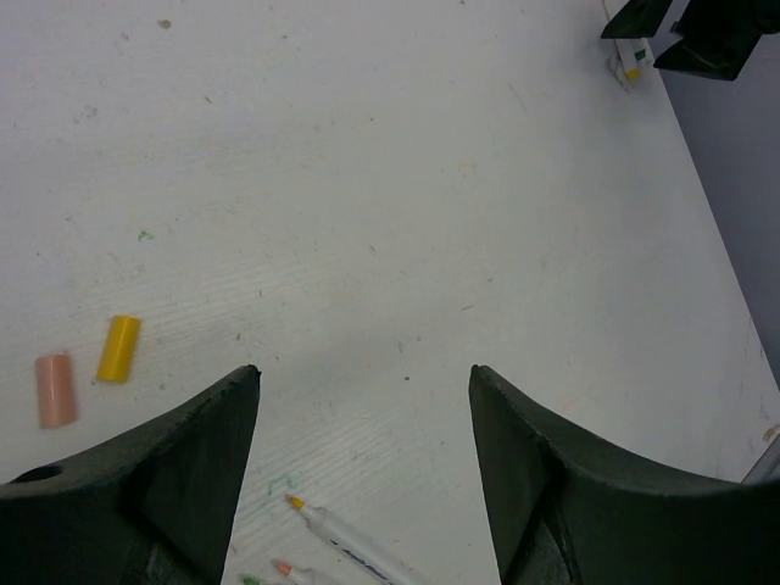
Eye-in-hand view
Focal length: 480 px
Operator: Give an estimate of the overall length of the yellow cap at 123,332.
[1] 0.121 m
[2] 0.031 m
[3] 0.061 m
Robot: [2] 0.031 m
